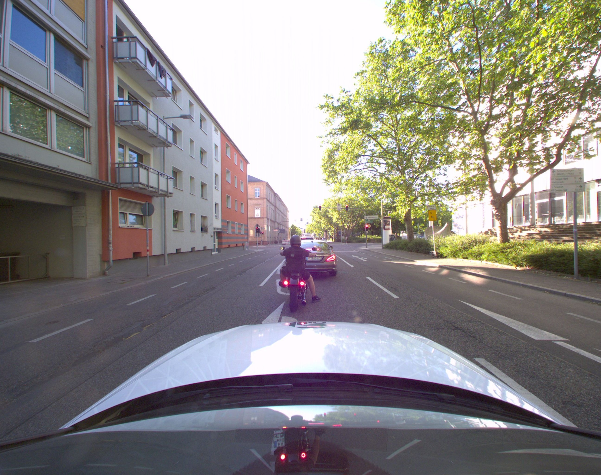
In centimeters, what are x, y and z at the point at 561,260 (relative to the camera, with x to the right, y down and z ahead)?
(903, 83, 789)

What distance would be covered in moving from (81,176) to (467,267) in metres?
15.8

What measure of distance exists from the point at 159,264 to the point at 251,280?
7974 mm

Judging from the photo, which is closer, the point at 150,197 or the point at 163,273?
the point at 163,273

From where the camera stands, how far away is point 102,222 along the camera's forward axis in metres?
9.50

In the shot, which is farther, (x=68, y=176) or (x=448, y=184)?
(x=448, y=184)

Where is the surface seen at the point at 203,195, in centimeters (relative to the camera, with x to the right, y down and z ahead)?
(-861, -345, 1916)

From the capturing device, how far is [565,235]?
45.8ft

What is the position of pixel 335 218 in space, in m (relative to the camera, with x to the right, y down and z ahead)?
(7.92, -4.60, 58.58)

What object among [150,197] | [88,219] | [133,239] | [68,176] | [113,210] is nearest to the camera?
[68,176]

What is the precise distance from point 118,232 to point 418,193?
22070 mm

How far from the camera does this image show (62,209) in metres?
9.06

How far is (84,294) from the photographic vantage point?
6774mm

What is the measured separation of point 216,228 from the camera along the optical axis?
2097cm

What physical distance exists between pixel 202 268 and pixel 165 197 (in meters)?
4.85

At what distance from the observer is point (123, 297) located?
6478 mm

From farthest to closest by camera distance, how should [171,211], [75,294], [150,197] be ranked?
1. [171,211]
2. [150,197]
3. [75,294]

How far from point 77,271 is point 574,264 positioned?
17744mm

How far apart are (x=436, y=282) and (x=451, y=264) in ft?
15.5

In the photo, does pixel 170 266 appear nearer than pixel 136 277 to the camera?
No

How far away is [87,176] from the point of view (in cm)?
792

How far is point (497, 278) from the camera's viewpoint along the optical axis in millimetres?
8039

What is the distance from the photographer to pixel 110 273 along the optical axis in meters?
9.87
